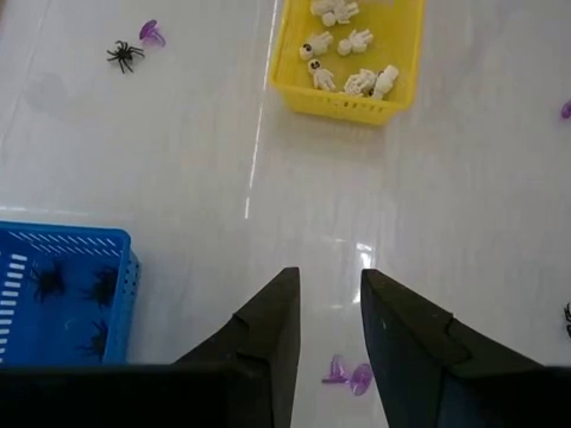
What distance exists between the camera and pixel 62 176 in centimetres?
33.8

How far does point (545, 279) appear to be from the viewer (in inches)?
12.19

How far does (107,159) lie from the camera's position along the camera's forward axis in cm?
34.1

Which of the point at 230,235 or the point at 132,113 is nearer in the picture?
the point at 230,235

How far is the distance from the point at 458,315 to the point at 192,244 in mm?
224

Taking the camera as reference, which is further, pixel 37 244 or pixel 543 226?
pixel 543 226

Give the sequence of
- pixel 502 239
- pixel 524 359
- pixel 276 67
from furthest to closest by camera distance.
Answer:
pixel 502 239
pixel 276 67
pixel 524 359

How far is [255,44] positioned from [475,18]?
0.218m

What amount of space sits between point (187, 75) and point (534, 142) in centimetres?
32.4

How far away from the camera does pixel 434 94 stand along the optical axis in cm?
35.3

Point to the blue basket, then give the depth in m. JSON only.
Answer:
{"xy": [20, 302], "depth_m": 0.304}

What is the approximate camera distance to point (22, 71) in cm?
36.3

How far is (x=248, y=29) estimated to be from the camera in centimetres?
37.2

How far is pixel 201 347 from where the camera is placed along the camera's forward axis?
64 mm

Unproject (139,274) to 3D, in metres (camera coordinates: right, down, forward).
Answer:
(-0.118, 0.049, 0.314)

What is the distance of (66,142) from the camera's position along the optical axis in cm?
34.5

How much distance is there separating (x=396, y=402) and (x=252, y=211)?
25.8 cm

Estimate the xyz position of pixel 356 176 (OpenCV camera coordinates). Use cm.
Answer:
(6.2, -3.3, 33.4)
